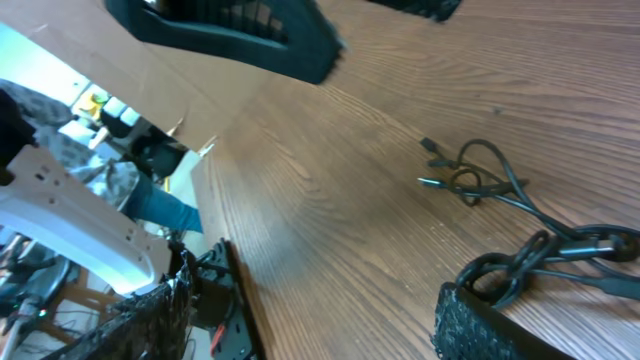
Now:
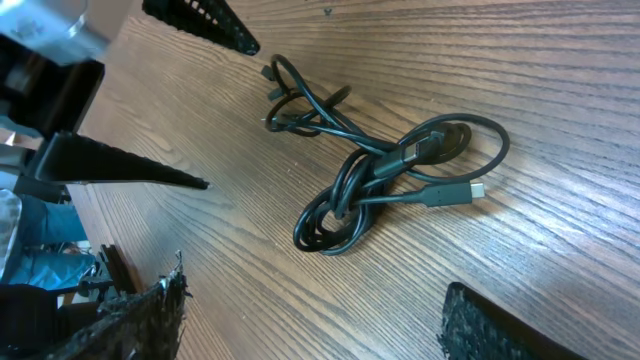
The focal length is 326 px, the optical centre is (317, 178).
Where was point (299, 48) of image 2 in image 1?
[462, 132]
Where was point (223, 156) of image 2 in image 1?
[365, 198]
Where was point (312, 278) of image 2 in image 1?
hidden
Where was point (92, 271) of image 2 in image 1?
[210, 256]
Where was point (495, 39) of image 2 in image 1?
out of view
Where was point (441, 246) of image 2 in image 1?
[589, 336]
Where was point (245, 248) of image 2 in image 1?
[372, 281]
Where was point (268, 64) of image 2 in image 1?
[427, 137]
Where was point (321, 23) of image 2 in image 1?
[489, 118]
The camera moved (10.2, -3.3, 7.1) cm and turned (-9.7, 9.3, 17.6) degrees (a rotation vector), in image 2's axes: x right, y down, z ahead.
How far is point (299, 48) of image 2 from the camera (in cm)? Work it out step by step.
In image 1: (462, 132)
Lens distortion: small
Corrected for the turn = (462, 132) rotated by (9.7, -9.3, -17.6) degrees = (380, 44)
Shift in x = 380 - 299 = 81 px
Pixels from centre = 380 - 317 = 63 px
Depth = (focal length * move right - pixels from centre * move ahead) / shift = (326 * 10.2 - 63 * 7.1) / 81 = (3325.2 - 447.3) / 81 = 2877.9 / 81 = 35.5 cm
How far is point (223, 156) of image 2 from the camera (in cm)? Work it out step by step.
In image 1: (365, 198)
Lens distortion: small
Corrected for the turn = (365, 198) rotated by (9.7, -9.3, -17.6) degrees = (308, 136)
Shift in x = 308 - 223 = 85 px
Pixels from centre = 308 - 317 = -9 px
Depth = (focal length * move right - pixels from centre * move ahead) / shift = (326 * 10.2 - (-9) * 7.1) / 85 = (3325.2 - (-63.9)) / 85 = 3389.1 / 85 = 39.9 cm
